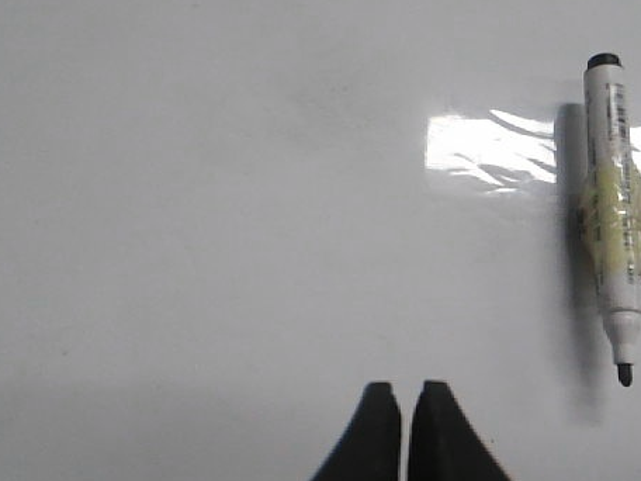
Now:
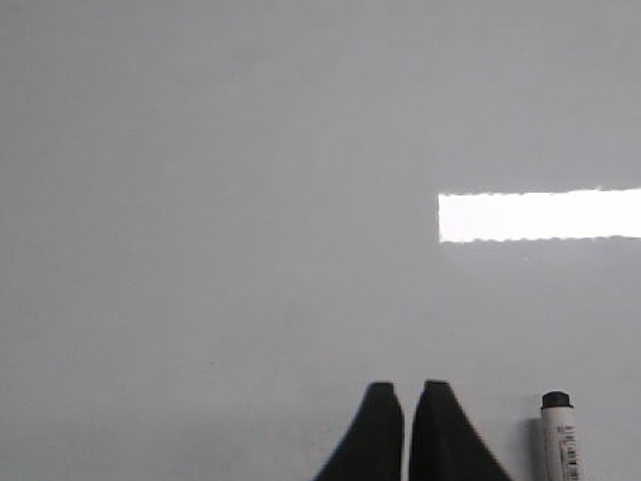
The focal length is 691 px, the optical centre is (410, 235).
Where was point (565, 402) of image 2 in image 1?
[615, 62]
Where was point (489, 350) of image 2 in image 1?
[525, 32]
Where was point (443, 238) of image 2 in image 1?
out of view
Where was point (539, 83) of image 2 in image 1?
out of view
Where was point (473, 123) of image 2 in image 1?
out of view
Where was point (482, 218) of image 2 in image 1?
out of view
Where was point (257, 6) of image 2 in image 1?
out of view
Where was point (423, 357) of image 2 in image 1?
[449, 32]
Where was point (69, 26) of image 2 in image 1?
out of view
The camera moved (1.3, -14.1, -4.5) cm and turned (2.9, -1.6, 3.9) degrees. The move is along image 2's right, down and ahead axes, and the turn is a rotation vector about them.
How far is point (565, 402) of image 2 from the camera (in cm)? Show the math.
Same point in image 1: (615, 62)
Lens distortion: small
Without the rotation = (615, 62) rotated by (-2.9, 1.6, -3.9) degrees = (623, 83)
Parallax in y = 83 - 402 = -319 px
Pixels from centre = 83 - 235 = -152 px
Depth = (focal length * move down - pixels from centre * move ahead) / parallax = (691 * (-14.1) - (-152) * (-4.5)) / (-319) = (-9743.1 - 684) / (-319) = -10427.1 / (-319) = 32.7 cm
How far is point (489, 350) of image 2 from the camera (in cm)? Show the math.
Same point in image 1: (525, 32)
Lens distortion: small
Without the rotation = (525, 32) rotated by (-2.9, 1.6, -3.9) degrees = (530, 61)
Parallax in y = 61 - 350 = -289 px
Pixels from centre = 61 - 235 = -174 px
Depth = (focal length * move down - pixels from centre * move ahead) / parallax = (691 * (-14.1) - (-174) * (-4.5)) / (-289) = (-9743.1 - 783) / (-289) = -10526.1 / (-289) = 36.4 cm
